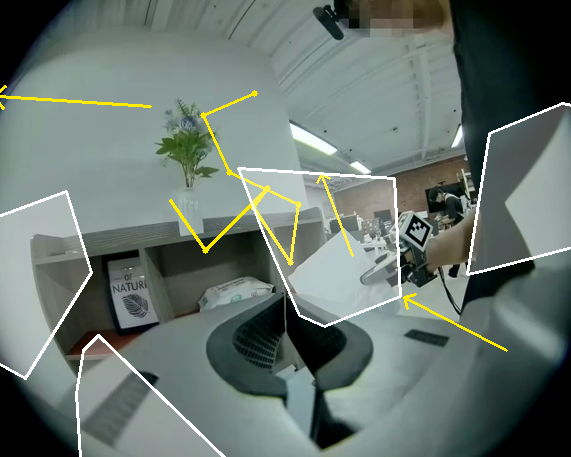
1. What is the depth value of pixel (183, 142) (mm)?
219 millimetres
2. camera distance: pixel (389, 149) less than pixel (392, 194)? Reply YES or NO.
YES
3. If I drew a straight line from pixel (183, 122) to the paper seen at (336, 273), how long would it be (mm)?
440 millimetres
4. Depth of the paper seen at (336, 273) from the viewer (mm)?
286 millimetres
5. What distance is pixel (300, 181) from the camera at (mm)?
702 millimetres
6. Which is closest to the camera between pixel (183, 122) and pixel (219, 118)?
pixel (183, 122)
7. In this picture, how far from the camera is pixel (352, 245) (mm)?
305 millimetres
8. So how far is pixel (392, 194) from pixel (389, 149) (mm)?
1484 millimetres
